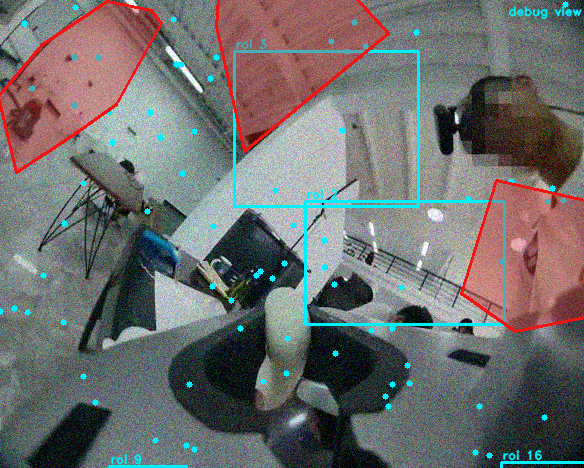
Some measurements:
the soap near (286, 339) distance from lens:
0.09 meters
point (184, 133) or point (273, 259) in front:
point (273, 259)
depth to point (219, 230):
1.21 meters
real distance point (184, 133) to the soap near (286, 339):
4.72 meters
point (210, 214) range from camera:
1.12 meters
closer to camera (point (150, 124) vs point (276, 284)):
point (276, 284)
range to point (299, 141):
1.40 meters
